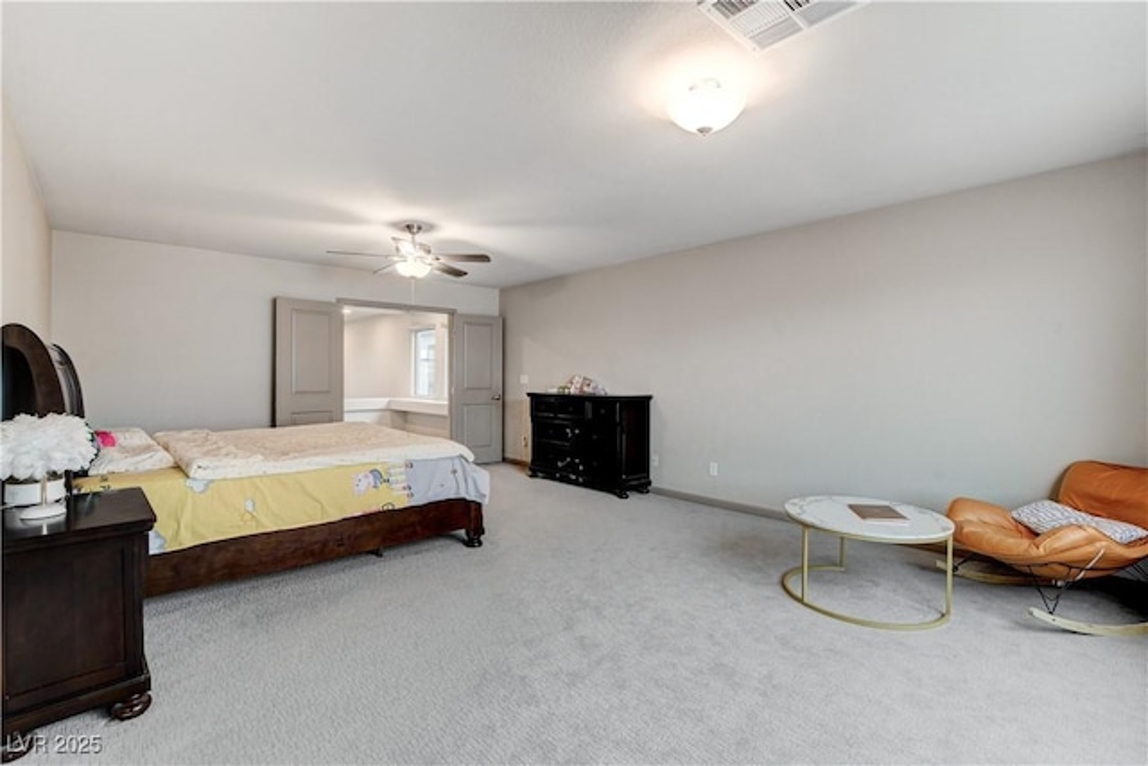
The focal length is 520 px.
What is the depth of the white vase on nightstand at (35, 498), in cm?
182.0
